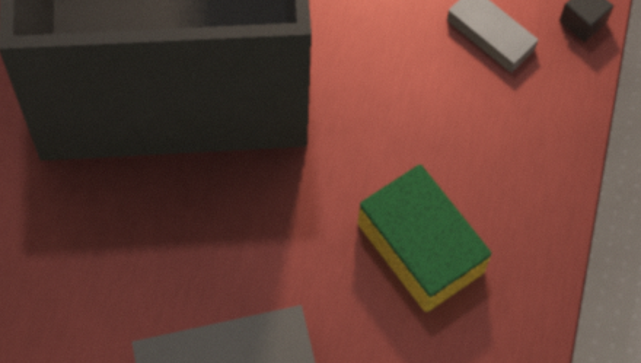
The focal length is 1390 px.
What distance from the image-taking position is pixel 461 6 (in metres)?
1.092

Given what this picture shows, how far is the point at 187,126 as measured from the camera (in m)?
1.010

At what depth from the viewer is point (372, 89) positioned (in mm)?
1077

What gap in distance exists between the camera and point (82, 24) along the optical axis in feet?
3.580

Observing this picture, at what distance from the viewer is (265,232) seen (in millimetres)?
1027

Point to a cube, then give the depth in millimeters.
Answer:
(586, 12), 1078 millimeters

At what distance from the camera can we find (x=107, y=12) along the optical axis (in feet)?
3.596

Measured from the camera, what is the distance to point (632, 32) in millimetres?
1941

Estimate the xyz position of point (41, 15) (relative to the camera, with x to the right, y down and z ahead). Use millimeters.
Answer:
(-205, -122, 1027)

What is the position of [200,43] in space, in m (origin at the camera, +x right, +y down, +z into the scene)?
(-0.078, -0.090, 0.901)

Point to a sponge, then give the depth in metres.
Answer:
(423, 236), 0.987 metres

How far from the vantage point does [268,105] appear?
0.990 m

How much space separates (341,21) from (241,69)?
0.609ft

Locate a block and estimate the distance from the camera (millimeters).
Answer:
(491, 29), 1084 millimeters
